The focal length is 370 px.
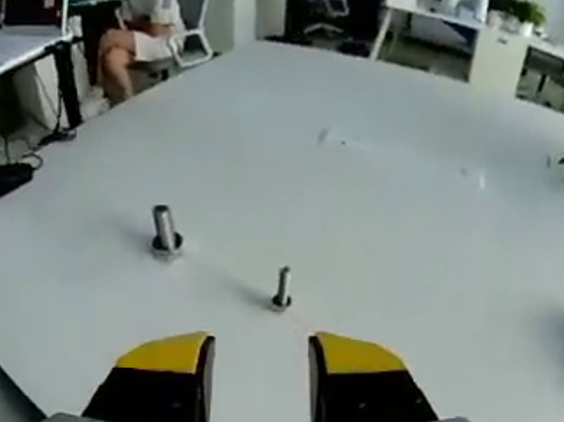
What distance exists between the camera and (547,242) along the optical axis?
442 millimetres

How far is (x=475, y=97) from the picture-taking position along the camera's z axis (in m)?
0.89

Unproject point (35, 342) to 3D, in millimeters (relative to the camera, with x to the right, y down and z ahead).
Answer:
(-232, 135, 286)

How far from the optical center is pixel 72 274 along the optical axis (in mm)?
360

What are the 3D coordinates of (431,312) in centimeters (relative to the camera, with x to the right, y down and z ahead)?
(15.7, 10.8, 35.7)

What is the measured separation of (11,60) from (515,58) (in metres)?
2.98

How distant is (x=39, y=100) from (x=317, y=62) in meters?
1.82

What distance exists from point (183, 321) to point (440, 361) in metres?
0.25

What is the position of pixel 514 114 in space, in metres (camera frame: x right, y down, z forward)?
(0.621, -0.234, 0.820)

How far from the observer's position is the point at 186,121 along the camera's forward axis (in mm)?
657

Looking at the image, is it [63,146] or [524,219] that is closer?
[524,219]

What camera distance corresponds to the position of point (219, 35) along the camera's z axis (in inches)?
130.05

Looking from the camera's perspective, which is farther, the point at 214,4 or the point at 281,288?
the point at 214,4

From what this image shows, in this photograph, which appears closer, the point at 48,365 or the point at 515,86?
the point at 48,365

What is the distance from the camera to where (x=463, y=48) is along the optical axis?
170.80 inches

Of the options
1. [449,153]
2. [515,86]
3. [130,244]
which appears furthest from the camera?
[515,86]

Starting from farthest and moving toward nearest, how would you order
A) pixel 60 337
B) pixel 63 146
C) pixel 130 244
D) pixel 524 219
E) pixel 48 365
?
1. pixel 63 146
2. pixel 524 219
3. pixel 130 244
4. pixel 60 337
5. pixel 48 365

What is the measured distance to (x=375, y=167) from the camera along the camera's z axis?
56.9cm

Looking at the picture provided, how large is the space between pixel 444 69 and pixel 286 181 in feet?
12.72

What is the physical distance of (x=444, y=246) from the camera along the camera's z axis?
435 millimetres

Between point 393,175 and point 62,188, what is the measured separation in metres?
0.50

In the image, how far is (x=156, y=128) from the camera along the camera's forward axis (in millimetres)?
632

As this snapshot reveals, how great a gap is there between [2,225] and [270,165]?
0.40 m
